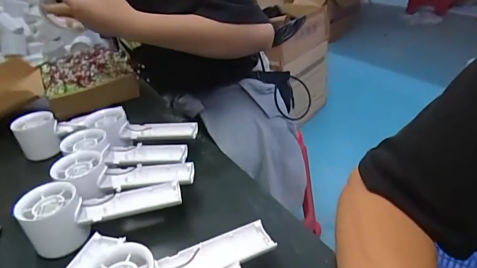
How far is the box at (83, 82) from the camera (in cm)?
70.3
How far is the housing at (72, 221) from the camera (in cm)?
37.3
